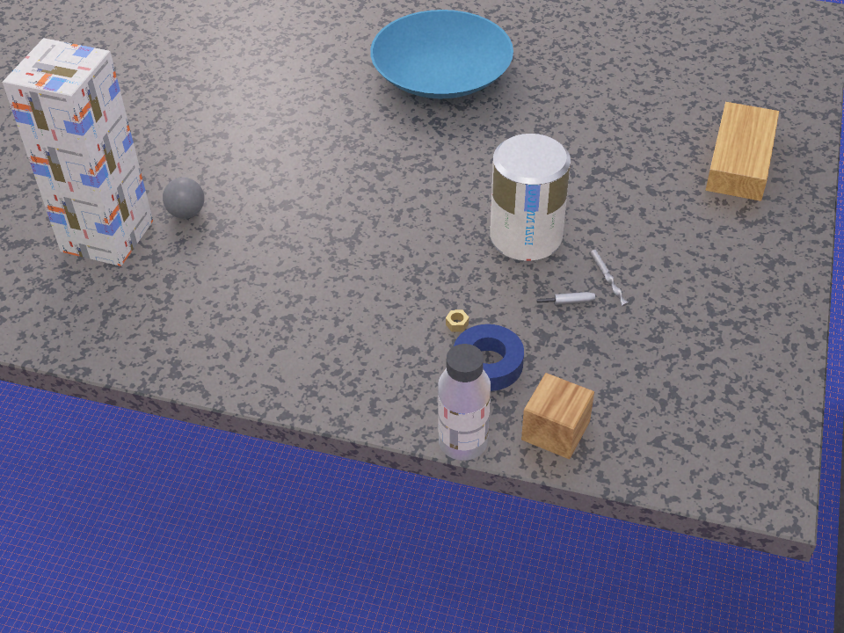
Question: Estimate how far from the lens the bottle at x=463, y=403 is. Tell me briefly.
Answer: The depth is 0.95 m.

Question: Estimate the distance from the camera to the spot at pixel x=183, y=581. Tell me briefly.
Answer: Roughly 1.80 m.

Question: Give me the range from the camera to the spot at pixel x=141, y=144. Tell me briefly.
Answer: 1.30 m or so.

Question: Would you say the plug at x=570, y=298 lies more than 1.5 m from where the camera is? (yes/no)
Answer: no

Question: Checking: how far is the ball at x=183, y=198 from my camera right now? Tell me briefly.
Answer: Close to 1.19 m.

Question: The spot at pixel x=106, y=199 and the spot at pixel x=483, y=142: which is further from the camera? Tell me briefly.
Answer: It's the spot at pixel x=483, y=142.

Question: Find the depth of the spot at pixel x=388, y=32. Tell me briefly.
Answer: It's roughly 1.39 m from the lens.

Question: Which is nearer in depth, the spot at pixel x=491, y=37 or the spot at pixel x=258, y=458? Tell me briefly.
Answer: The spot at pixel x=491, y=37.

